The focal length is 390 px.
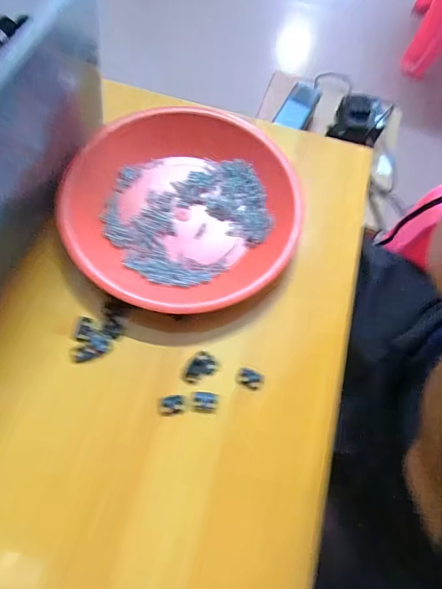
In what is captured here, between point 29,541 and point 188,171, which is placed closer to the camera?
point 29,541

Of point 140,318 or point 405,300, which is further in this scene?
point 405,300

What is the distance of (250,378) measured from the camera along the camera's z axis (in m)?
0.294

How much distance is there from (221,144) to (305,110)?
16.11 inches

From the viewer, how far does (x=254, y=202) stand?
34.7cm

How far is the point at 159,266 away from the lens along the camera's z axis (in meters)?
0.318

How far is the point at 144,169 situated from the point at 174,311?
0.483 feet

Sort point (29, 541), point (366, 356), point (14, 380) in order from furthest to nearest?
point (366, 356) → point (14, 380) → point (29, 541)

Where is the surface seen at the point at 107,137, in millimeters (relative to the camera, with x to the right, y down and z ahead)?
(-100, -138, 343)

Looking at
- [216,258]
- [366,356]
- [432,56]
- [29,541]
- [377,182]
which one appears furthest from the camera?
[432,56]

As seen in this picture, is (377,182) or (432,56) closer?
(377,182)

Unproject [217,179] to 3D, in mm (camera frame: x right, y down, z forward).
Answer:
(-3, -105, 357)

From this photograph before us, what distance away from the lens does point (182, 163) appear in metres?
0.364

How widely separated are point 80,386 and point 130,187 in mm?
176

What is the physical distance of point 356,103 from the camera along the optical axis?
717 mm

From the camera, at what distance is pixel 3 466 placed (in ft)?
0.857

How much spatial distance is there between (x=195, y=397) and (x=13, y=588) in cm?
15.7

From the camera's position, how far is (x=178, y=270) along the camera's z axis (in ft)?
1.044

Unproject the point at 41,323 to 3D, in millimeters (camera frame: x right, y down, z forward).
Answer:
(-138, 22, 302)

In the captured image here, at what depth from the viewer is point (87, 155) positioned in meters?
0.335

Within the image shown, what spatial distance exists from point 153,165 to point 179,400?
210 mm

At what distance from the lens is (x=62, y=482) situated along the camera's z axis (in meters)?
0.261

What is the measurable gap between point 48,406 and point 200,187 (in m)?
0.217
